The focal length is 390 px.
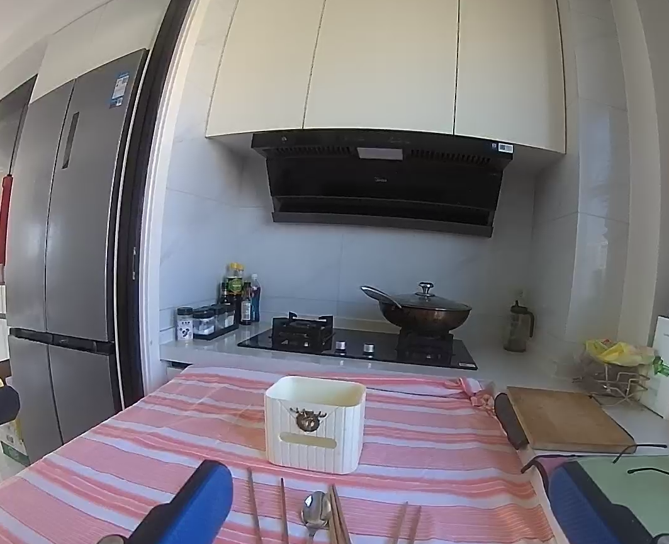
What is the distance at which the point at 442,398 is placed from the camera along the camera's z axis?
36.76 inches

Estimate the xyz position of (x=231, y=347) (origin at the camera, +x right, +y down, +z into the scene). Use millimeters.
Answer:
(-331, 229, 1192)

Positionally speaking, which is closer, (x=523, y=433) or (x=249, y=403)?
(x=523, y=433)

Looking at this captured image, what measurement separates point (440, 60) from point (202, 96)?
2.740ft

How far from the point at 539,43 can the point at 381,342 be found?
4.138 feet

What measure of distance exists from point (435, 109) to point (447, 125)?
0.231 ft

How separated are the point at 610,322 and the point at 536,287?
385 millimetres

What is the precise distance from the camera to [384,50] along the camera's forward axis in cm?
120.4

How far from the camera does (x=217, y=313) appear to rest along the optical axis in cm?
136.0

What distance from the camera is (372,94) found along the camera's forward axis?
1213 mm

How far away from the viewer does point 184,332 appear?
1.214 meters

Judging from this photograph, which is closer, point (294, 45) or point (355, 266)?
point (294, 45)

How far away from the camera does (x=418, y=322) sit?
3.874 feet

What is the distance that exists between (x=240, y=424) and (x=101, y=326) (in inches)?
29.43

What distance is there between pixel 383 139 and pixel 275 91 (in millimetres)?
434

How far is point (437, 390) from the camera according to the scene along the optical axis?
37.27 inches

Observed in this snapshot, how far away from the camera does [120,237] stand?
1.100 meters

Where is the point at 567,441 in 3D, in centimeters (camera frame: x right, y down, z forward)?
(39.5, 27.7, 52.2)

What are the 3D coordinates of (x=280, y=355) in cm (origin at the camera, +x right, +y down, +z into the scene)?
(-16.1, 23.9, 110.7)

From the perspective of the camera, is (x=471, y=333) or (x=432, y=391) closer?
(x=432, y=391)

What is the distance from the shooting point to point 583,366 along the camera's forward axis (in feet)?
2.838

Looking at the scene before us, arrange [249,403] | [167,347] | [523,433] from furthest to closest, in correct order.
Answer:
[167,347]
[249,403]
[523,433]

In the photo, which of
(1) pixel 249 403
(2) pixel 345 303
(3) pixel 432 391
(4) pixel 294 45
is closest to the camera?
(1) pixel 249 403
